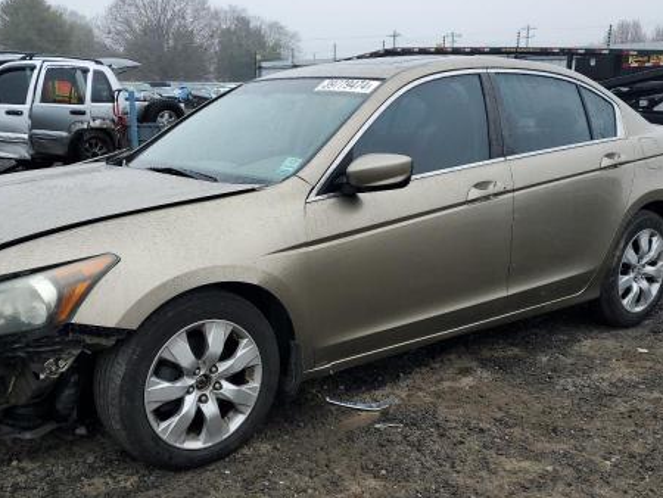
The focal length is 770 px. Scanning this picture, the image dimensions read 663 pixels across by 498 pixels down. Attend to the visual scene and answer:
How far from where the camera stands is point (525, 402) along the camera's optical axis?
3.77 m

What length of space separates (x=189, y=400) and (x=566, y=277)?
2.38 meters

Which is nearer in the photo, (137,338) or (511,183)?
(137,338)

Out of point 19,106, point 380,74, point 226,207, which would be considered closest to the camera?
point 226,207

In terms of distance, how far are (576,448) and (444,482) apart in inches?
27.2

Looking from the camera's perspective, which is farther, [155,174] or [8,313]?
[155,174]

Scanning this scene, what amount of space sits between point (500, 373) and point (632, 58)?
33.0 feet

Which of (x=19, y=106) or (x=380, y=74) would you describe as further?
(x=19, y=106)

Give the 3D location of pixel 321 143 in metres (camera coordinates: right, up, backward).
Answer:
(-0.04, 0.46, -3.41)

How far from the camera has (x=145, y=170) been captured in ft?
12.2

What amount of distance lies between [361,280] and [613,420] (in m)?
1.37

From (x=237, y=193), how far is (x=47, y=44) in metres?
70.1

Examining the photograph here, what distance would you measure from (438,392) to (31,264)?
2.11 m

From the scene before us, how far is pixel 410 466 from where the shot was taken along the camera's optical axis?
3109 millimetres

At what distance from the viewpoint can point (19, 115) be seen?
10.9 m

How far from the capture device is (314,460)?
3.14 meters

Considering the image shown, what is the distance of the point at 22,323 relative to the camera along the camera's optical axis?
2531mm

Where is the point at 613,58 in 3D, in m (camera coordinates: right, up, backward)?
(4.51, 3.04, -12.69)

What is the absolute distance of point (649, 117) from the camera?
12048 millimetres

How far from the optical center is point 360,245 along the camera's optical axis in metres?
3.34

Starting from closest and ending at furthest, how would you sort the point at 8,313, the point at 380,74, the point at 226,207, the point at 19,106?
the point at 8,313 < the point at 226,207 < the point at 380,74 < the point at 19,106

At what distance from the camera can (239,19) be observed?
249ft

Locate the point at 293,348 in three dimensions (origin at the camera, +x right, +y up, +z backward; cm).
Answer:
(-16, -42, -322)
